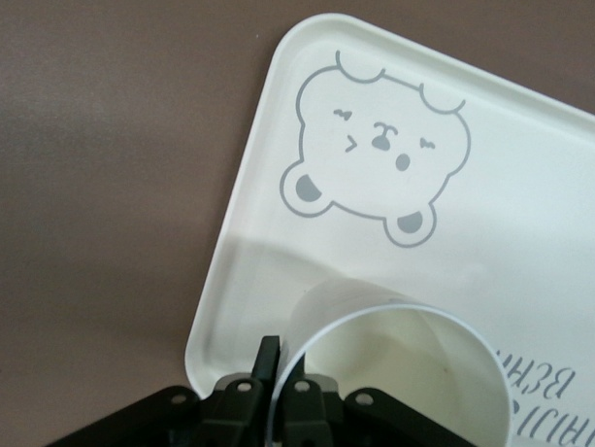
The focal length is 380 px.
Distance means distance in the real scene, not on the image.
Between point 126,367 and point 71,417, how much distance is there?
43mm

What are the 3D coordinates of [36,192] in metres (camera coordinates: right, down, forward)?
(-0.137, -0.016, 0.199)

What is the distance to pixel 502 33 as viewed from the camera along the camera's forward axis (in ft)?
0.700

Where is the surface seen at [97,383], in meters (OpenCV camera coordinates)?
(-0.114, 0.091, 0.213)

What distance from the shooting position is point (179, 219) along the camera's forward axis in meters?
0.207

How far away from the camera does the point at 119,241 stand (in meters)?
0.206

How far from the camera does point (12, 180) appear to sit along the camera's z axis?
0.197 m

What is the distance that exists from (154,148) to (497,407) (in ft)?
0.637

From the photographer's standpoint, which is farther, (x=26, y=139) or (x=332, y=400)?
(x=26, y=139)

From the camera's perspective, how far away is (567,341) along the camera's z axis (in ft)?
0.780

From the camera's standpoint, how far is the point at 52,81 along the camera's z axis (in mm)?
193

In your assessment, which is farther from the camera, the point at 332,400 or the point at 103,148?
the point at 103,148

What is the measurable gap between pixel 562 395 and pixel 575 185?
5.49 inches

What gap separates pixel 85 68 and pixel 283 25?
0.104m

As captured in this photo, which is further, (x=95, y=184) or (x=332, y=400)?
(x=95, y=184)

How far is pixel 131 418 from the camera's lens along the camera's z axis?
104 mm

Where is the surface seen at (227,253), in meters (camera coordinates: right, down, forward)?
(-0.038, 0.016, 0.206)

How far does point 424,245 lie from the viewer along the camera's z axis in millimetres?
220

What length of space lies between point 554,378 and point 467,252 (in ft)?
0.359

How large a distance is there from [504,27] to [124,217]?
0.238 meters

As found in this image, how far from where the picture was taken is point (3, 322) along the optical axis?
20.5cm
